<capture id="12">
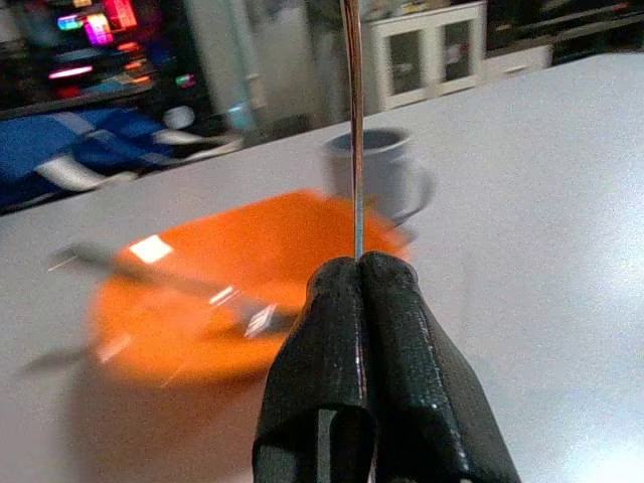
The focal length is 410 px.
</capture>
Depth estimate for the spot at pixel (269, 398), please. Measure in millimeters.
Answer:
64
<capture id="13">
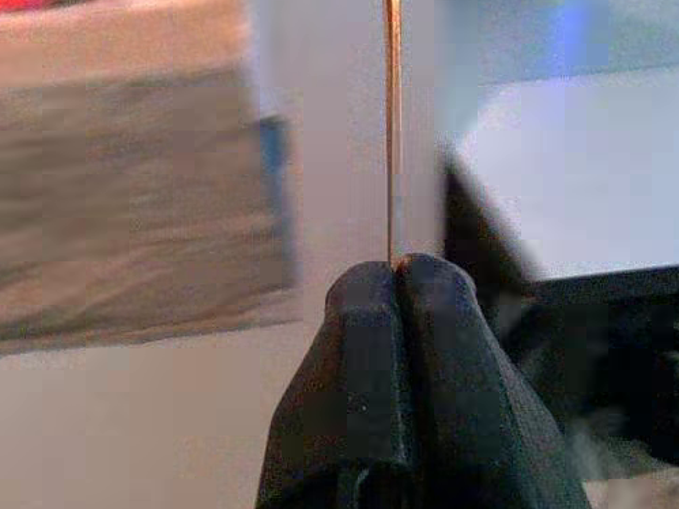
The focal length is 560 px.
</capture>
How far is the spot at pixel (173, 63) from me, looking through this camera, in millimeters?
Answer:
301
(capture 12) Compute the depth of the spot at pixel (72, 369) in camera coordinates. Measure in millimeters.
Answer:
265
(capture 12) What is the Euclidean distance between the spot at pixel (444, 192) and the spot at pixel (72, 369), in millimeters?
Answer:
356
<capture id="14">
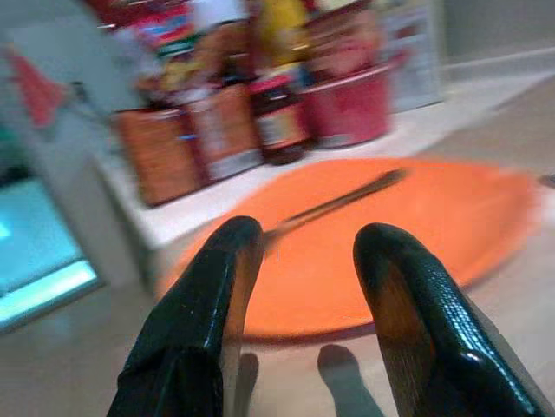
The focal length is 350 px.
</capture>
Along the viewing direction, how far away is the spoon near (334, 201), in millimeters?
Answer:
279
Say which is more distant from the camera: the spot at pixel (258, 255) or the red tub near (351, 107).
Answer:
red tub near (351, 107)
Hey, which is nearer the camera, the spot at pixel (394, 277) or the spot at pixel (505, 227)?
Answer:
spot at pixel (394, 277)
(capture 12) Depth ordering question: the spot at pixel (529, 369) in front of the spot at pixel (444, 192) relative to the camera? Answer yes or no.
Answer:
Yes
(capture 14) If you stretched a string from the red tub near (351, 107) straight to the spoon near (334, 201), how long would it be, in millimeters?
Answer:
189
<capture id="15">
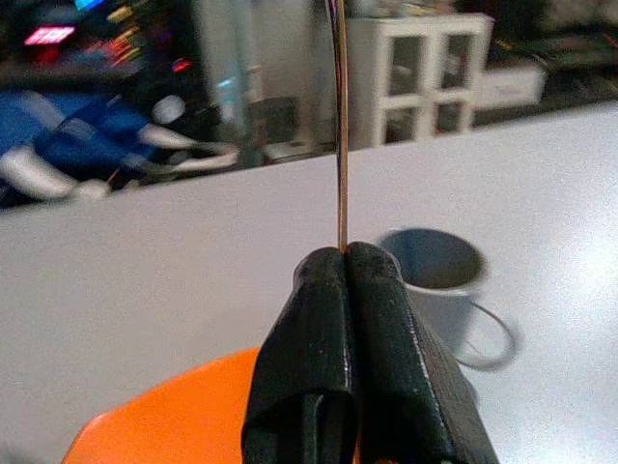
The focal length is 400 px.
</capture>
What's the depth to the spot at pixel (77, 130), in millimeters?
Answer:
601
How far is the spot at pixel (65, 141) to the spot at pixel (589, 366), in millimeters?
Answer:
697
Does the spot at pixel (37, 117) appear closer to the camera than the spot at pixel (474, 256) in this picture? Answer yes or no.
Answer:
No
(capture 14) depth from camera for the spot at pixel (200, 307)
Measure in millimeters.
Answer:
63
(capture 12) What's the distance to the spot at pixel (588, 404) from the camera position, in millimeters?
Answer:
190
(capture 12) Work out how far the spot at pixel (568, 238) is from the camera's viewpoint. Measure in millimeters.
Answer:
313
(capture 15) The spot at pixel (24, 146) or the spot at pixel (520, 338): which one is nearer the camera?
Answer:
spot at pixel (520, 338)
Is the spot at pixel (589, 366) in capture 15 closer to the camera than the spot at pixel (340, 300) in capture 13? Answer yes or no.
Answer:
No
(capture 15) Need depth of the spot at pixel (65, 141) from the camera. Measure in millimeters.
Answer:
586
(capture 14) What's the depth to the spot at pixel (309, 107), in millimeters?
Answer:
447
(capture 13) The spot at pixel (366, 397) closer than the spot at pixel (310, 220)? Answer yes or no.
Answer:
Yes
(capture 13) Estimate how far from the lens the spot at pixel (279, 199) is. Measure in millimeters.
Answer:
348
